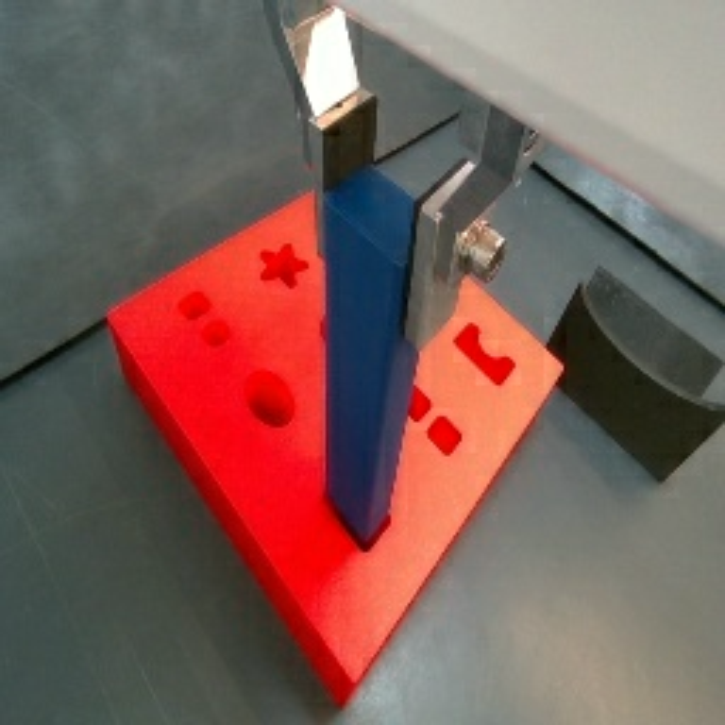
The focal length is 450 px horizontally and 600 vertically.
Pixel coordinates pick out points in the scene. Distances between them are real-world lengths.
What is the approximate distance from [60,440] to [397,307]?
266mm

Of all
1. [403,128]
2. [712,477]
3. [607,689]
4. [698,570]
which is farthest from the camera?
[403,128]

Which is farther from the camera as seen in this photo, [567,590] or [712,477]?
[712,477]

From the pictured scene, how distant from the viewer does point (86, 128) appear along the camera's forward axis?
32.6cm

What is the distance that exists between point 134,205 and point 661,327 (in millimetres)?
459

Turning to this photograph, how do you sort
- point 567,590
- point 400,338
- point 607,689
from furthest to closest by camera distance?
point 567,590 → point 607,689 → point 400,338

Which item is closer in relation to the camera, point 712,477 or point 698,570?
point 698,570

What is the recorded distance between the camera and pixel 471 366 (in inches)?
12.33

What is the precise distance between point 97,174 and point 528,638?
388 millimetres

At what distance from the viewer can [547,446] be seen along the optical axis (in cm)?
35.0

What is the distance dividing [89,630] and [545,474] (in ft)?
1.017

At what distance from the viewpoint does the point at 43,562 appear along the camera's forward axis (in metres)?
0.255

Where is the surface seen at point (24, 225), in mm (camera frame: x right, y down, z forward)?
(-229, -73, 304)

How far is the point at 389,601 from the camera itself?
0.225 meters

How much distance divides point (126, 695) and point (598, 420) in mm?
363

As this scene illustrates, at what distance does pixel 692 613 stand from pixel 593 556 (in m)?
0.068

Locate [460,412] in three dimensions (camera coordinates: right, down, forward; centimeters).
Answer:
(7.0, 2.3, 29.1)

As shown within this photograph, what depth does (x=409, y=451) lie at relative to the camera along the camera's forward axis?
0.271m

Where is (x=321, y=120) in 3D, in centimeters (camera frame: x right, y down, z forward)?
(-1.0, -5.5, 13.2)

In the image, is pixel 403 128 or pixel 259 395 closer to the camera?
pixel 259 395

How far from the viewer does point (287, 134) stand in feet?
1.429

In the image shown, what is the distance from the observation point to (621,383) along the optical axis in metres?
0.341

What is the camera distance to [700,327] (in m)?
0.454
